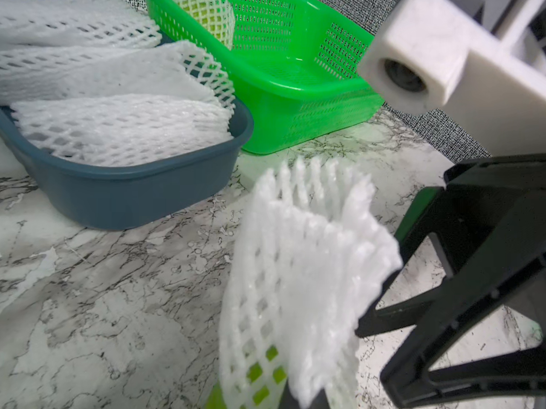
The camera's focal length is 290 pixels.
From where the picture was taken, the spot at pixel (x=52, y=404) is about 14 centimetres away.
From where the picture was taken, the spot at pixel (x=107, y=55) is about 24 centimetres away.
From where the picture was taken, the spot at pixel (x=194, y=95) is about 23 centimetres away.
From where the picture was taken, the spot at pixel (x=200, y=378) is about 17 centimetres away.
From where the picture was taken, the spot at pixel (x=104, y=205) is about 19 centimetres away.
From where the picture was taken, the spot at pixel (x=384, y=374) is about 9 centimetres away.
